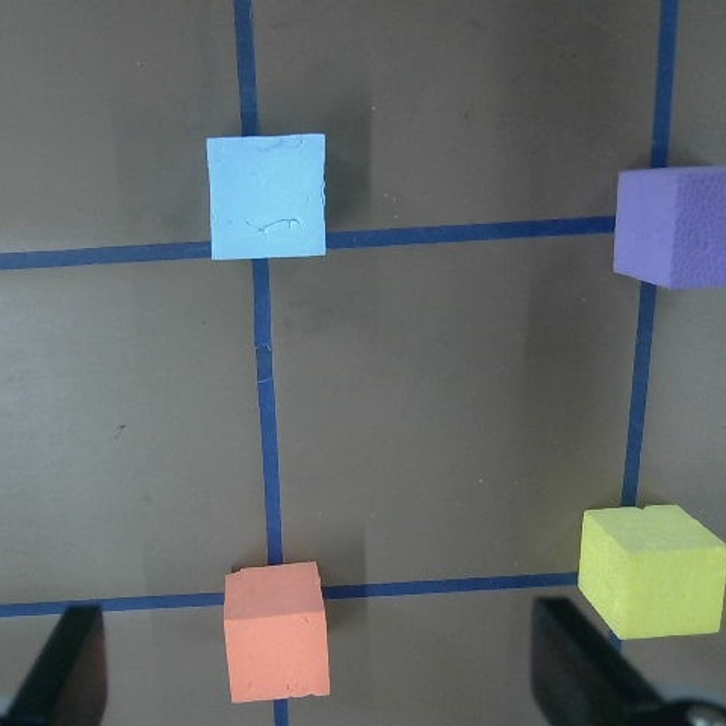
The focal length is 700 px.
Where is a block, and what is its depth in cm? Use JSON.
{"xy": [277, 649], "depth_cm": 42.5}
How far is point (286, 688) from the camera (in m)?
0.432
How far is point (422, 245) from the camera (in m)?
0.422
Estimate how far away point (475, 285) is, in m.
0.428
